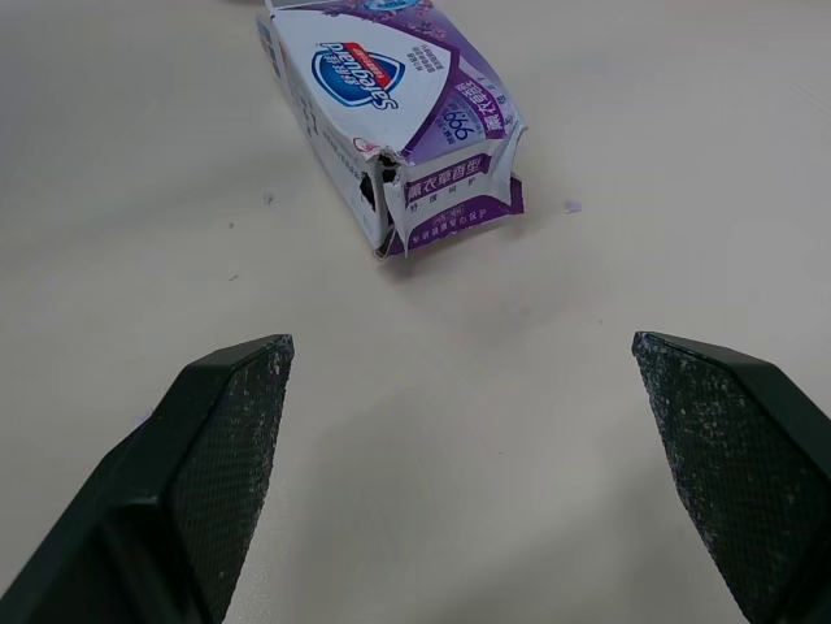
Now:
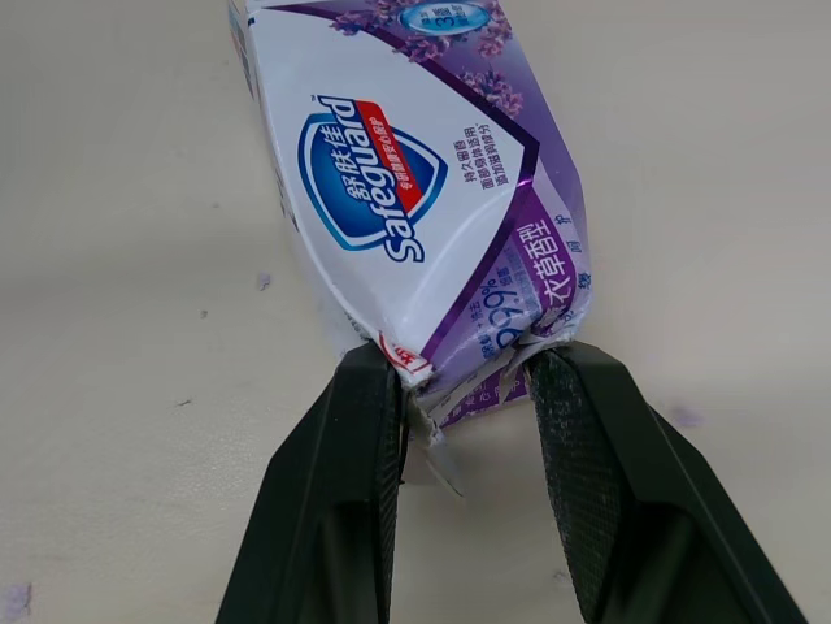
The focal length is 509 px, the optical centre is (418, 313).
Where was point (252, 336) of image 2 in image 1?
[265, 226]
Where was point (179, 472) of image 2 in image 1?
[240, 312]
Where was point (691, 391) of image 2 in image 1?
[560, 187]
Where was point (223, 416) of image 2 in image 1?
[261, 273]
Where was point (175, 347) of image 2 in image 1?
[213, 244]
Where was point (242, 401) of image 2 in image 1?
[270, 262]
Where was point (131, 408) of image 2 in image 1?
[192, 284]
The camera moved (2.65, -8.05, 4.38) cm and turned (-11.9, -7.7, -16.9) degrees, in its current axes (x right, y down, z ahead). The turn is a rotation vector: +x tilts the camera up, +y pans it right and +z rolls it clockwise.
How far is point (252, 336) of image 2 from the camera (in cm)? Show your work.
Same point in image 1: (265, 226)
Lens distortion: small
Corrected for the turn = (265, 226) rotated by (11.9, 7.7, 16.9) degrees = (377, 84)
Shift in y = 84 - 336 = -252 px
Pixels from centre = 84 - 313 = -229 px
Depth = (focal length * move down - pixels from centre * move ahead) / shift = (509 * (-8.05) - (-229) * 4.38) / (-252) = (-4097.45 - (-1003.02)) / (-252) = -3094.43 / (-252) = 12.3 cm
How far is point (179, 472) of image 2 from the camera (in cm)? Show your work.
Same point in image 1: (240, 312)
Lens distortion: small
Corrected for the turn = (240, 312) rotated by (11.9, 7.7, 16.9) degrees = (332, 166)
Shift in y = 166 - 472 = -306 px
Pixels from centre = 166 - 313 = -147 px
Depth = (focal length * move down - pixels from centre * move ahead) / shift = (509 * (-8.05) - (-147) * 4.38) / (-306) = (-4097.45 - (-643.86)) / (-306) = -3453.59 / (-306) = 11.3 cm
